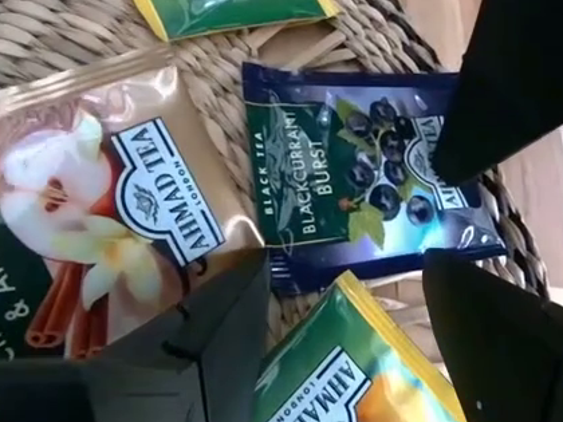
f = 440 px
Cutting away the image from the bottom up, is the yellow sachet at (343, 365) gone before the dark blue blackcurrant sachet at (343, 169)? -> yes
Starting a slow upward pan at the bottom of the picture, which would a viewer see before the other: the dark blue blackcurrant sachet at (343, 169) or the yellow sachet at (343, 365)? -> the yellow sachet
